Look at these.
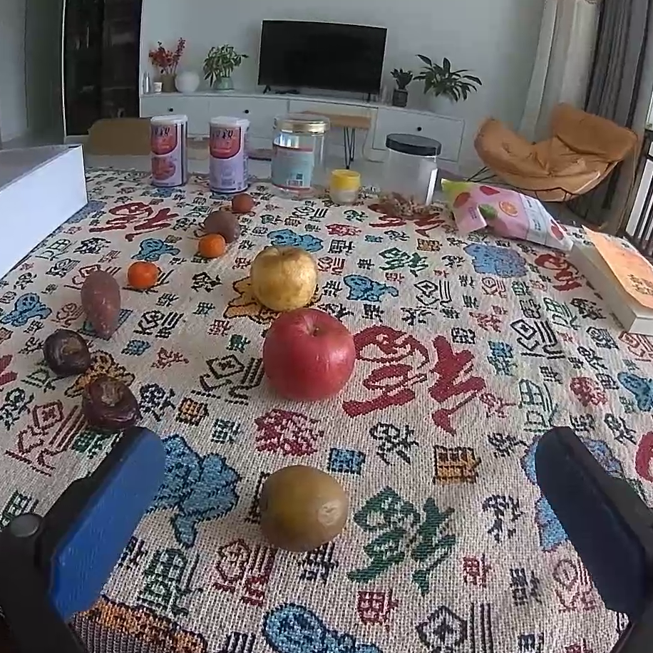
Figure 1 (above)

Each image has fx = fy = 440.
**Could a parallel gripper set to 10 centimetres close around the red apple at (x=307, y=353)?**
Yes.

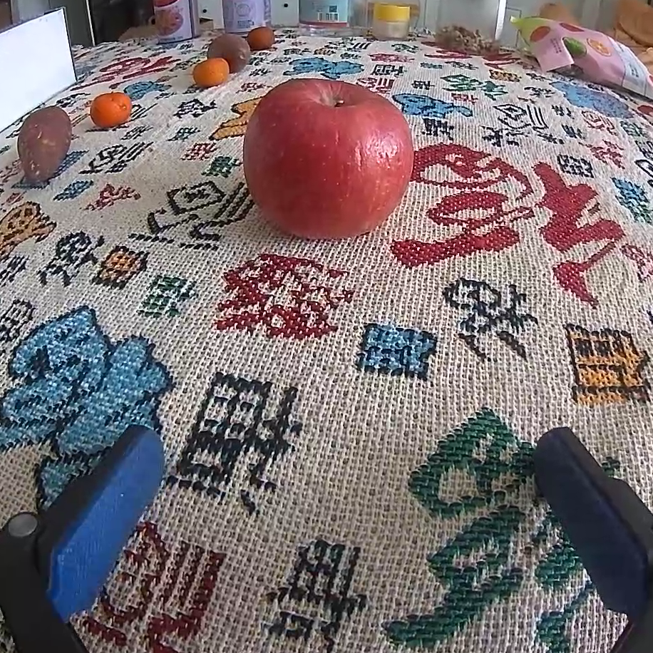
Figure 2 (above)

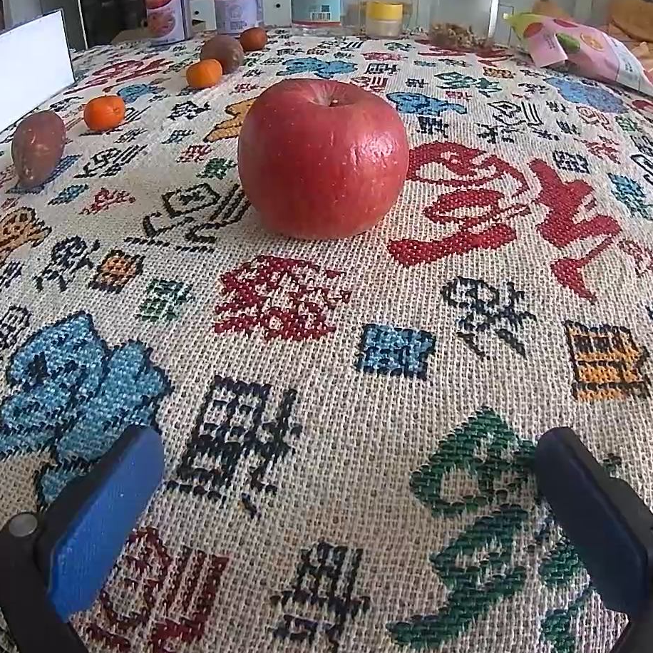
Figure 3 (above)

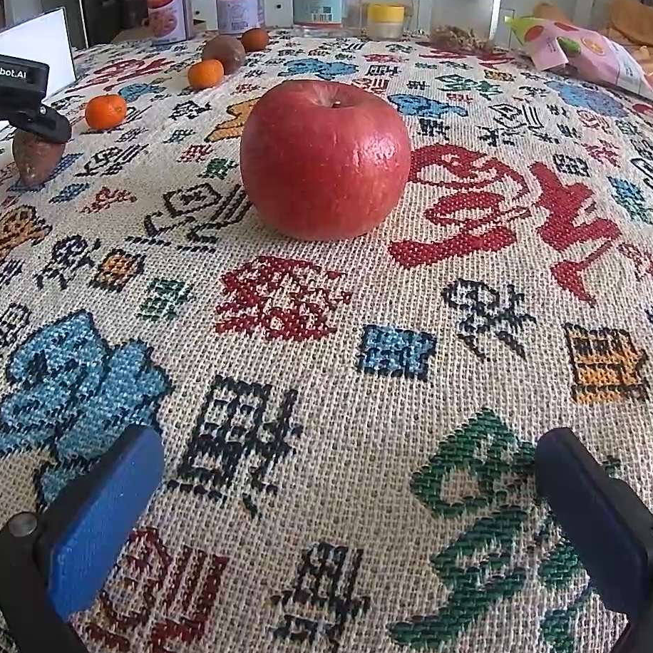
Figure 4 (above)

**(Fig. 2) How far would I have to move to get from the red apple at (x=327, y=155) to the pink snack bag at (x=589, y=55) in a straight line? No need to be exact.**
43 centimetres.

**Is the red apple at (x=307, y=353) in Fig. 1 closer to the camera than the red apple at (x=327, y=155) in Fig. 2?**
No.

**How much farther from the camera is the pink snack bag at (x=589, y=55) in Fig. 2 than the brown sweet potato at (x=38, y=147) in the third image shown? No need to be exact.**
17 centimetres.

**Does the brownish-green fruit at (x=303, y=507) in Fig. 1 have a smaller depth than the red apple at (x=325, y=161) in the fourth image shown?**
No.

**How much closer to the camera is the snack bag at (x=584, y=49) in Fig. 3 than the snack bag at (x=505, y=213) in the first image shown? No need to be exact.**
23 centimetres.

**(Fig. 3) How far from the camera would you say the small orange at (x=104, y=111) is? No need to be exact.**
26 centimetres.

